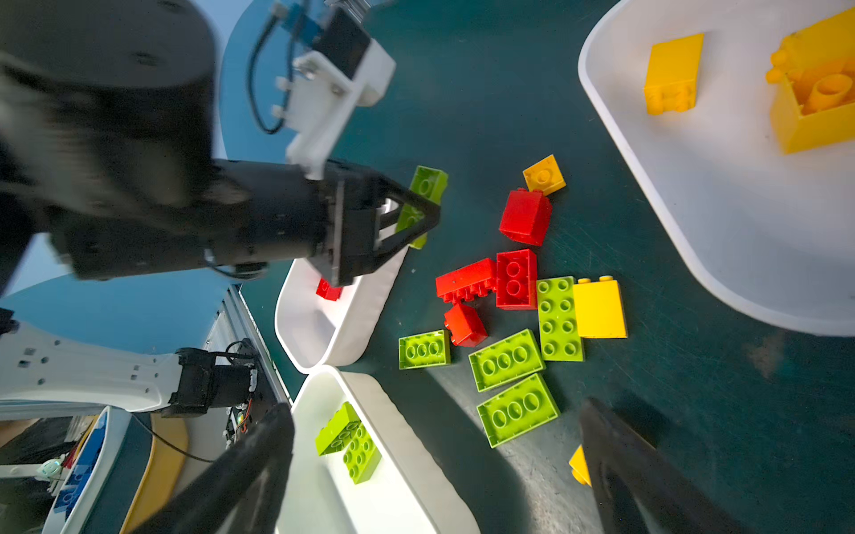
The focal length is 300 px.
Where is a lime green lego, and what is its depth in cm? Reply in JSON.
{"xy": [503, 362], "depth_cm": 27.0}
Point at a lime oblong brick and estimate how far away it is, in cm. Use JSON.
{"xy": [423, 349], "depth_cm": 32.8}
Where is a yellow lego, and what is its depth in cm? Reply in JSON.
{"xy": [675, 56], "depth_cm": 22.8}
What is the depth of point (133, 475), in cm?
57.8
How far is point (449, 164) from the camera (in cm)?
39.2
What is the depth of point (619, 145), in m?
0.204
